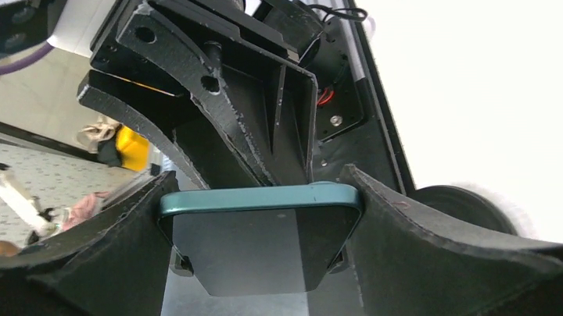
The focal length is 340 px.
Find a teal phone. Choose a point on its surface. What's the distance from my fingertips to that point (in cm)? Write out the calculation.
Where the fingertips would meet: at (260, 172), depth ≈ 14.9 cm
Teal phone: at (259, 237), depth ≈ 12.4 cm
Ahead = object depth − fingertip depth = 12.4 − 14.9 = -2.5 cm
Right of the fingertips ≈ 0.0 cm
Down from the fingertips ≈ 2.1 cm
Straight-line distance = √(ahead² + right² + down²) = √((-2.5)² + 0.0² + 2.1²) = 3.3 cm
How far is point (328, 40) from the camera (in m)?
0.50
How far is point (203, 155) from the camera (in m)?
0.19
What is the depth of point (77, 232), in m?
0.08
